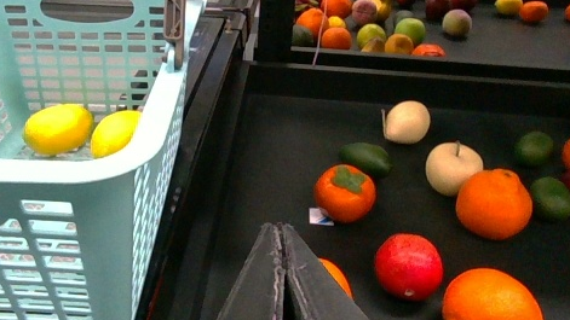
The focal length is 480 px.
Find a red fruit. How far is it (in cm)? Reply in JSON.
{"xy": [408, 265], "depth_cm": 55.5}
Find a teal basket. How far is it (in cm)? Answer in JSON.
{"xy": [4, 256], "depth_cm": 27.2}
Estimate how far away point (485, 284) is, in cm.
51.1
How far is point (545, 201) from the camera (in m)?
0.711
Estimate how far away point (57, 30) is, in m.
0.562
